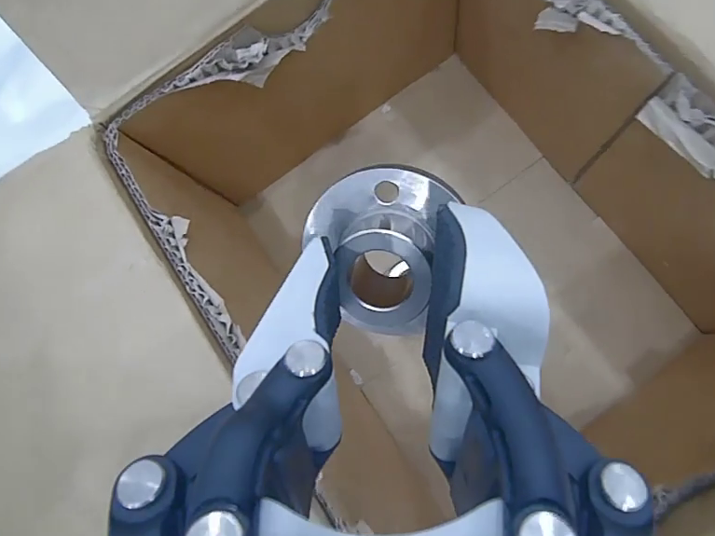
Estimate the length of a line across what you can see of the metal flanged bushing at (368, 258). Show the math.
Real size ≈ 4.7 cm
Endpoints: (349, 323), (397, 166)
Size in the image = √((397 − 349)² + (323 − 166)²) = 164 px
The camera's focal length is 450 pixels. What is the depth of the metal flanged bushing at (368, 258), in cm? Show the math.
Depth = focal length × real size ÷ size in the image = 450 × 4.7 ÷ 164 = 12.9 cm
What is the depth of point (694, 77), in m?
0.202
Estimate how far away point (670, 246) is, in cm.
28.5
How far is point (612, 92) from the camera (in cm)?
24.0
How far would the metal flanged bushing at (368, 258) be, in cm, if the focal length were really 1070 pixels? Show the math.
Depth = focal length × real size ÷ size in the image = 1070 × 4.7 ÷ 164 = 30.7 cm
